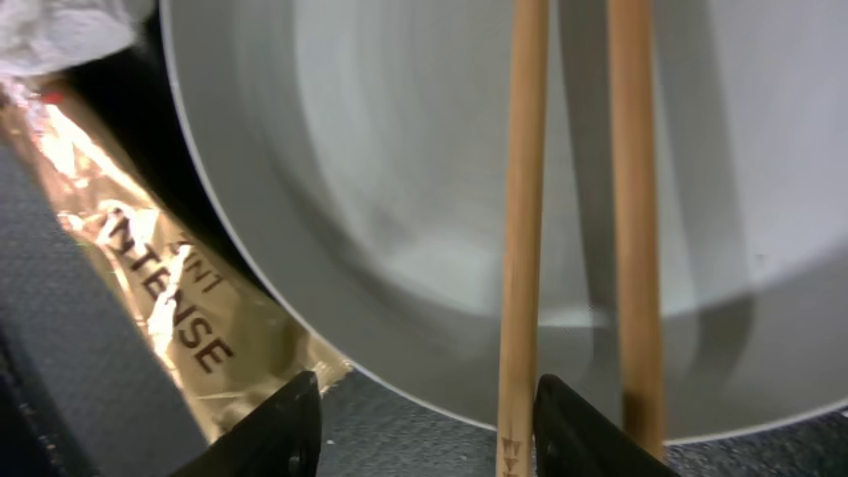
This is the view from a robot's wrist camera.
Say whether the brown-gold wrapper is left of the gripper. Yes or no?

yes

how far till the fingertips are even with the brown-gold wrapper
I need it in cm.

approximately 2.4 cm

